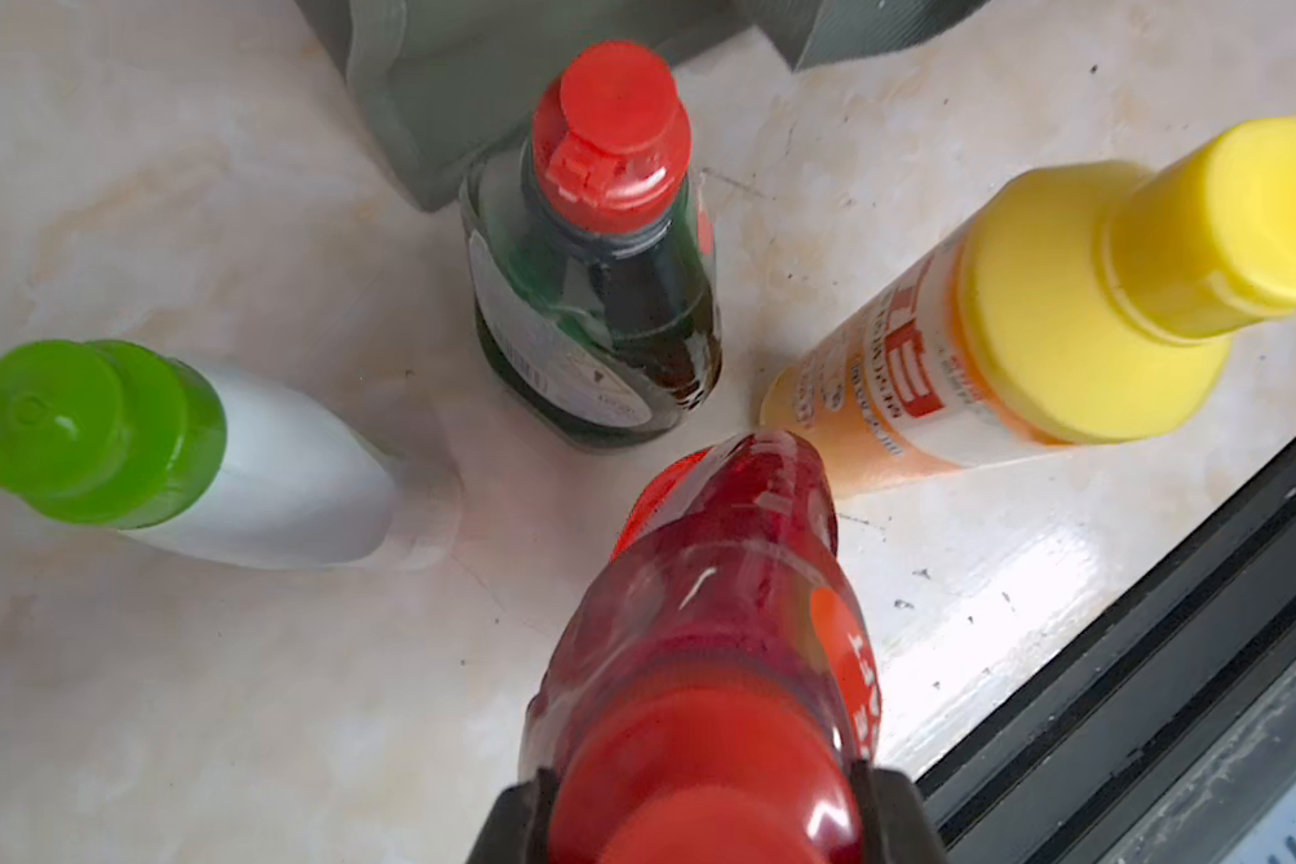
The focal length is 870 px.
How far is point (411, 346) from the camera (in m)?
0.337
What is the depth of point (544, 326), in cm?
21.4
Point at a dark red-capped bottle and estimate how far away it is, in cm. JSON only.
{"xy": [704, 714], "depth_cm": 8.2}
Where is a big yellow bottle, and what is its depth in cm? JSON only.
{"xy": [1049, 332], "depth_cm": 15.7}
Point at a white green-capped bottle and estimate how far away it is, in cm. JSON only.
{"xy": [204, 461], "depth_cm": 15.6}
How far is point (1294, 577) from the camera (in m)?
0.376
